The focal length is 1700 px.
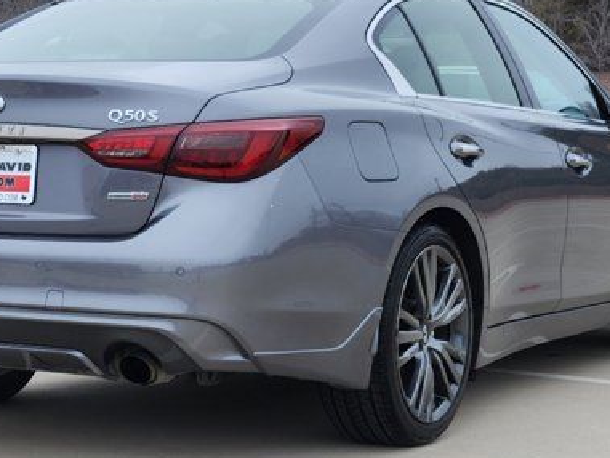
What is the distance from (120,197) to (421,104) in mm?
1287

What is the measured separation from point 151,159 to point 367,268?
2.58 feet

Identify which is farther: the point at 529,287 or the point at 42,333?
the point at 529,287

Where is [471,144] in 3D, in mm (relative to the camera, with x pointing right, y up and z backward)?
(583, 295, -5963)

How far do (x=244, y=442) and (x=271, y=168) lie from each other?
119 cm

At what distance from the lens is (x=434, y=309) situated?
18.9 ft

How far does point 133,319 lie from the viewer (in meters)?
4.91

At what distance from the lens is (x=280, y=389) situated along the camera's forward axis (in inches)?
268

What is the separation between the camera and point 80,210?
5.05m

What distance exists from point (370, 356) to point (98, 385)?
1.94 meters

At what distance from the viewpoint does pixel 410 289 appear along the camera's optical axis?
5.64 meters

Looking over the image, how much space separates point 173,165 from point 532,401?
2.31m

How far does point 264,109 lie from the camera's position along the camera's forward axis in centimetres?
507

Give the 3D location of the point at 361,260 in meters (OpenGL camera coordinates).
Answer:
(0.17, -0.10, -5.25)

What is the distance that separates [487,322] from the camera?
608cm

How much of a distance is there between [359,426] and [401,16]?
1.52m

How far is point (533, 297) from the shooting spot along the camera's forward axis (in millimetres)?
6450

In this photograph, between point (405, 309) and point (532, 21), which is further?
point (532, 21)

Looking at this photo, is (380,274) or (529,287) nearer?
(380,274)

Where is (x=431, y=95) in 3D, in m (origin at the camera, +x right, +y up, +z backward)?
(0.45, 0.47, -5.99)

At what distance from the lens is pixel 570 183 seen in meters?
6.71
